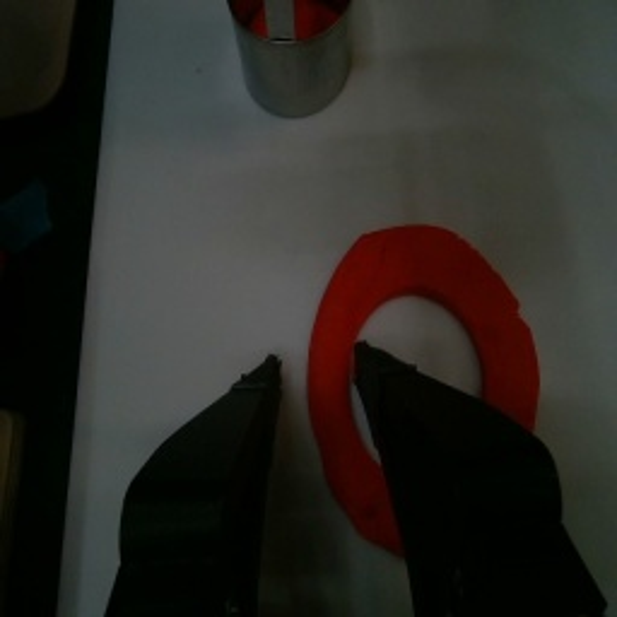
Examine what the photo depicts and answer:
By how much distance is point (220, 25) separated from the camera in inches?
7.52

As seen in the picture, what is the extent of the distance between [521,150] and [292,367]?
0.403 feet

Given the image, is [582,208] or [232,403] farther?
[582,208]

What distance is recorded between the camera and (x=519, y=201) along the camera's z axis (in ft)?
0.521

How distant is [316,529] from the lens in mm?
134

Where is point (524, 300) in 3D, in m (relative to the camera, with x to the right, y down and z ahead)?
(0.086, -0.003, 0.149)

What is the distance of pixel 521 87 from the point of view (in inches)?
6.76

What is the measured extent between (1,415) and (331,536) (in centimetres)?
13.0

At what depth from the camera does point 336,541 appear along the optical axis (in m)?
0.133

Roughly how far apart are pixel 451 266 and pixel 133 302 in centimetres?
13.1

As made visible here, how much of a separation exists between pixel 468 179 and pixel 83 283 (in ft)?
0.558

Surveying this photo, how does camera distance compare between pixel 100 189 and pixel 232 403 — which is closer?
pixel 232 403

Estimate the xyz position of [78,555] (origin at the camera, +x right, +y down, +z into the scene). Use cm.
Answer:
(-8.4, 6.7, 13.6)

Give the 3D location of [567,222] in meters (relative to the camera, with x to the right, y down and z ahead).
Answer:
(0.108, -0.027, 0.156)

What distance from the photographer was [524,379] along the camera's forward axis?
0.137m

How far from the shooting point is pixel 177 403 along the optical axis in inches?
5.85

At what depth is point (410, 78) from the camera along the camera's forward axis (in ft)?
0.579

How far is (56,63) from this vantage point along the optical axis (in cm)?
18.8

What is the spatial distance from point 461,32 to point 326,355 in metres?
0.138

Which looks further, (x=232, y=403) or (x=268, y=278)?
(x=268, y=278)

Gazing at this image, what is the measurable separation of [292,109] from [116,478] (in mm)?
137
